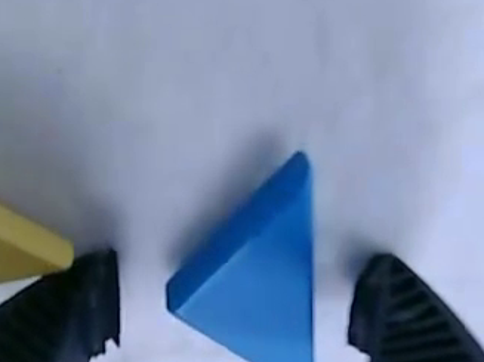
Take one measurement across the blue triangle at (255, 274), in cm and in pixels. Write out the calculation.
True span ≈ 2.7 cm
Edge pixels: (172, 276), (312, 274)
Span in pixels = √((312 − 172)² + (276 − 274)²) = 140 px
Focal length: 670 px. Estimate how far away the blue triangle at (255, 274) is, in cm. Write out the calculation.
Distance from the camera = focal length × true span / span in pixels = 670 × 2.7 / 140 = 12.9 cm
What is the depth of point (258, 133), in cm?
11.9
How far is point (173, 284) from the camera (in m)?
0.130
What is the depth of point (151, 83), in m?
0.114
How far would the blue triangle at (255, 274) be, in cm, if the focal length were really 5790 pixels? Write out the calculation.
Distance from the camera = focal length × true span / span in pixels = 5790 × 2.7 / 140 = 111.7 cm
